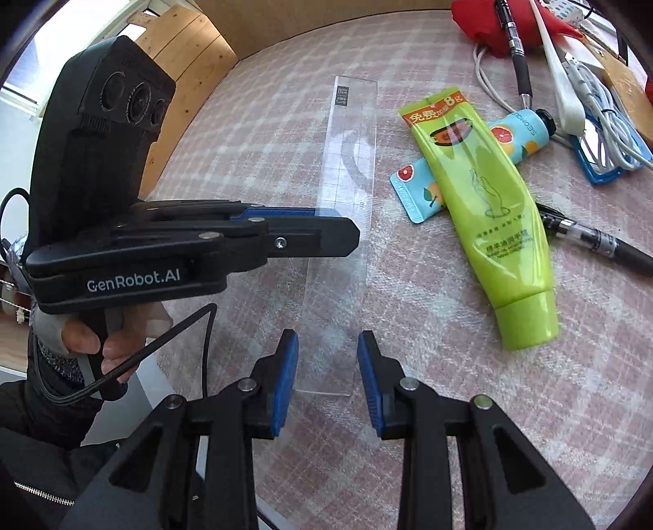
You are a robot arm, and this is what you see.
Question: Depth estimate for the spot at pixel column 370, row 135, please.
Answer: 16.5 cm

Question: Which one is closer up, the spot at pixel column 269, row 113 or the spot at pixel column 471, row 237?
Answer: The spot at pixel column 471, row 237

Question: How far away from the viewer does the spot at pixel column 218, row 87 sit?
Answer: 42.9 cm

